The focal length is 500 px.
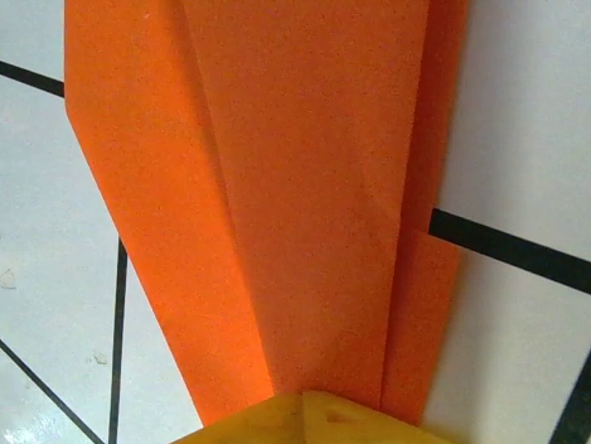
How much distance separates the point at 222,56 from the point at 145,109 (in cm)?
2.8

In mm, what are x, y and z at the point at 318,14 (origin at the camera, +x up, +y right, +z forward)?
(29, 3, 71)

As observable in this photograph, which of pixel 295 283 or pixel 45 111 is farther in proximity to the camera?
pixel 45 111

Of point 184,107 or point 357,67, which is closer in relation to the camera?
point 357,67

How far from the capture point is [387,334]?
7.8cm

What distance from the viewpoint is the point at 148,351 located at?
12.3 cm

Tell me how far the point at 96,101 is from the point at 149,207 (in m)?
0.028

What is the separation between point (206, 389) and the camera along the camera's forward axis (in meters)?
0.109

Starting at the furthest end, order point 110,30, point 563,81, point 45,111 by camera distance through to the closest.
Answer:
point 45,111 > point 110,30 > point 563,81

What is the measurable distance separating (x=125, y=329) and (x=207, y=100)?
68 mm

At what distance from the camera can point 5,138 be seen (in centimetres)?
15.2

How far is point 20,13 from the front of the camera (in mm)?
134

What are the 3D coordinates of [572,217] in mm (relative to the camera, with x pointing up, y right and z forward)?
(1, 34, 62)

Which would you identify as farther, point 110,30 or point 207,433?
point 110,30

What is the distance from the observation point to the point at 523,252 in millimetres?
66

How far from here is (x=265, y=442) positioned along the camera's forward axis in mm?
71

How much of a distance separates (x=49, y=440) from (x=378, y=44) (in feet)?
0.566

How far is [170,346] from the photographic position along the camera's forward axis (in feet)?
0.370

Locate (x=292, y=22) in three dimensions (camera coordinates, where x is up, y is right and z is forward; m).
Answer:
(0.029, 0.000, 0.073)

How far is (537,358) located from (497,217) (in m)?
0.020

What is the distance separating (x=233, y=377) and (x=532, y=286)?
62mm

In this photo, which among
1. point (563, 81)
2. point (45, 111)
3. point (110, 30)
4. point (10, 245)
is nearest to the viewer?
point (563, 81)

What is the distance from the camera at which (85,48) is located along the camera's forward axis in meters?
0.113
